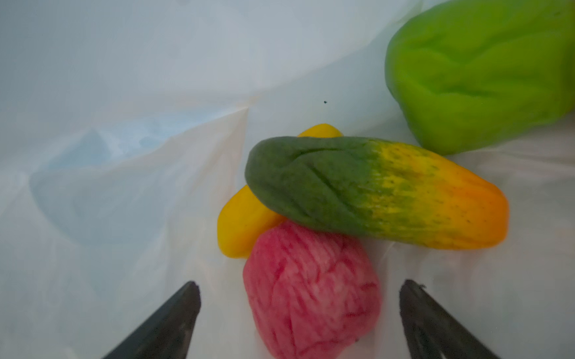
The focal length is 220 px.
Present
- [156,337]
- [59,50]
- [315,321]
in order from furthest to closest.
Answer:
1. [59,50]
2. [315,321]
3. [156,337]

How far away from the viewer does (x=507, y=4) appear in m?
0.077

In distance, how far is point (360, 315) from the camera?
0.326 feet

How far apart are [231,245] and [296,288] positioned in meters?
0.086

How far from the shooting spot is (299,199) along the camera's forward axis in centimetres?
9.8

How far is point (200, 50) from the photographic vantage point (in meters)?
0.267

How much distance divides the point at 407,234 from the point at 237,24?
272mm

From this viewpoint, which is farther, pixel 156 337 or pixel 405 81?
pixel 405 81

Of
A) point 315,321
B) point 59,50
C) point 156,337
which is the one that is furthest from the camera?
point 59,50

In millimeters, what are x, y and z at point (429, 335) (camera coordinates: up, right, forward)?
(-50, 48, 76)

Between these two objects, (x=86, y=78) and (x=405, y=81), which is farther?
(x=86, y=78)

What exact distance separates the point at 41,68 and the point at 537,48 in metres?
0.453

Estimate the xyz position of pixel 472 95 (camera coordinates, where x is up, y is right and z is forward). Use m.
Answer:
(0.033, 0.076, 0.086)

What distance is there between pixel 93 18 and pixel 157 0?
7.7cm

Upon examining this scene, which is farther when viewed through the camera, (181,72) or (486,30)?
(181,72)

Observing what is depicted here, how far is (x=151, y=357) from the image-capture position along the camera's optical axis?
0.069 m

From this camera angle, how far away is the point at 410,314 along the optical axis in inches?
3.34

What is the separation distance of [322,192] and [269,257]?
4.1 cm

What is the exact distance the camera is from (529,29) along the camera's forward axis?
0.074m

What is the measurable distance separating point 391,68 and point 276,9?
0.195 m

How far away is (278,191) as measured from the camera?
0.103 metres

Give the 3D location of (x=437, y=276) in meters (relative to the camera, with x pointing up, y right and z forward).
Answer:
(-0.050, 0.082, 0.120)

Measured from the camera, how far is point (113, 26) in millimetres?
276
